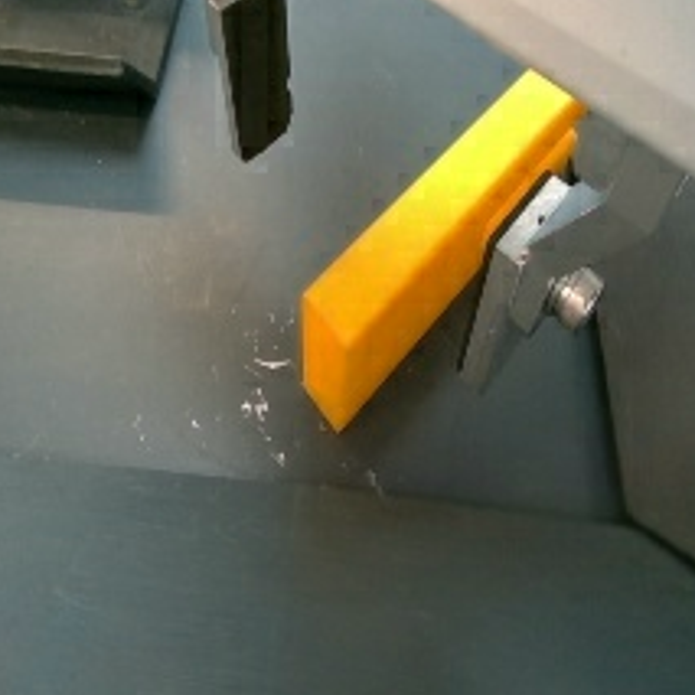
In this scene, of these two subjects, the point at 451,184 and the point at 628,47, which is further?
the point at 451,184

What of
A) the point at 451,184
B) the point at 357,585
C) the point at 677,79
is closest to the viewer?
the point at 677,79

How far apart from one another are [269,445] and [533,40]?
0.145m

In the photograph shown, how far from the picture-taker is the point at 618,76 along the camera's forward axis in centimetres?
6.7

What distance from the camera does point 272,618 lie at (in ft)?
0.420

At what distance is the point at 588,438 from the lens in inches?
7.88

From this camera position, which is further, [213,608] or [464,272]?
[464,272]

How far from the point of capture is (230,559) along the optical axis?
0.470ft

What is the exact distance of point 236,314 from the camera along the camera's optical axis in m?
0.211

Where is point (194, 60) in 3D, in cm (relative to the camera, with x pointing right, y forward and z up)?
(-8.1, 26.3, 11.4)

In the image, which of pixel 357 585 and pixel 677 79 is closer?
pixel 677 79

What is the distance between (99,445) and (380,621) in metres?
0.119

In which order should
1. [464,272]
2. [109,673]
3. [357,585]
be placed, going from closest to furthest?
[109,673] → [357,585] → [464,272]

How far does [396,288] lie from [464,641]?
7.6cm

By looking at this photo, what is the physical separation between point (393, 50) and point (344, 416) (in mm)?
168

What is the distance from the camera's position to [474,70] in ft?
0.893

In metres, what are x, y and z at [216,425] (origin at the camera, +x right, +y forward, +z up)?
(-0.050, 0.193, -0.022)

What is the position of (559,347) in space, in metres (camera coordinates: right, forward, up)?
(0.089, 0.214, 0.000)

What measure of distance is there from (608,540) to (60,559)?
16.8 cm

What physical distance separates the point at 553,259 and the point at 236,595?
99 mm

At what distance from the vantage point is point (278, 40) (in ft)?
0.499

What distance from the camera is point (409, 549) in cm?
15.5

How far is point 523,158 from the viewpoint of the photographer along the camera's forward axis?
183 mm
